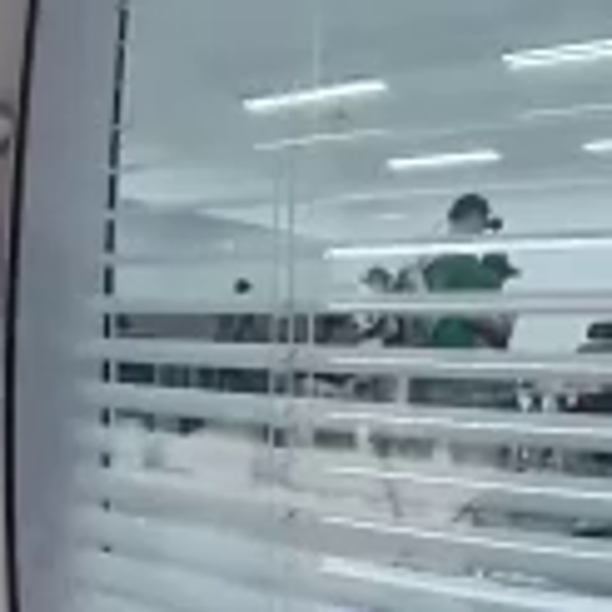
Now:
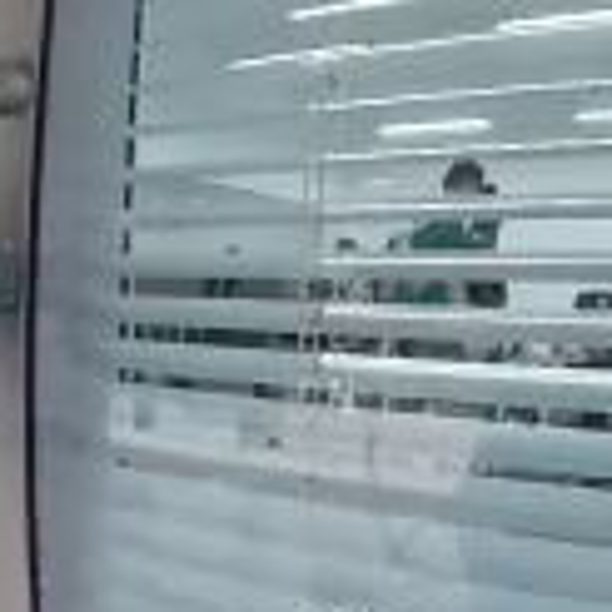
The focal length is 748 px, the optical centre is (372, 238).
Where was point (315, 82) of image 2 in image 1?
[308, 117]
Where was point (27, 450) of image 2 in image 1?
[6, 480]
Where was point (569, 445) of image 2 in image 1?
[579, 481]
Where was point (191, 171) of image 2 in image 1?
[178, 208]
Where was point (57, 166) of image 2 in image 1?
[36, 205]
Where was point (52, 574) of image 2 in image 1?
out of view
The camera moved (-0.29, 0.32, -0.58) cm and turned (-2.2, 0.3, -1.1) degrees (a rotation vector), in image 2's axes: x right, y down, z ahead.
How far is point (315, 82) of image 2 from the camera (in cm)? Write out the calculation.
In image 1: (308, 117)
Lens distortion: small
Without the rotation = (308, 117) rotated by (2.2, -0.3, 1.1) degrees = (306, 86)
Disparity in x = 306 - 315 = -9 px, too small to triangulate
Depth: about 31.3 cm
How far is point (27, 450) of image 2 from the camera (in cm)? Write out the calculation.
In image 1: (6, 480)
Lens distortion: too large to triangulate
Depth: about 37.0 cm
